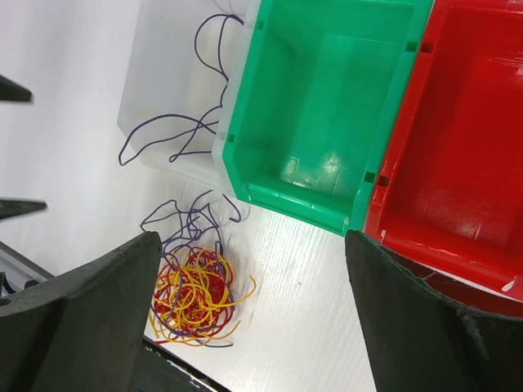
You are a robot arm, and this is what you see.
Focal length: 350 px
Answer: to be horizontally centred in the photo, the red box @ (x=485, y=207) moves left.
Considering only the image's vertical axis, the way the red box @ (x=485, y=207) lies from the green box @ (x=333, y=48) is down.
The side of the image the red box @ (x=485, y=207) must move toward to reach the green box @ (x=333, y=48) is the left.
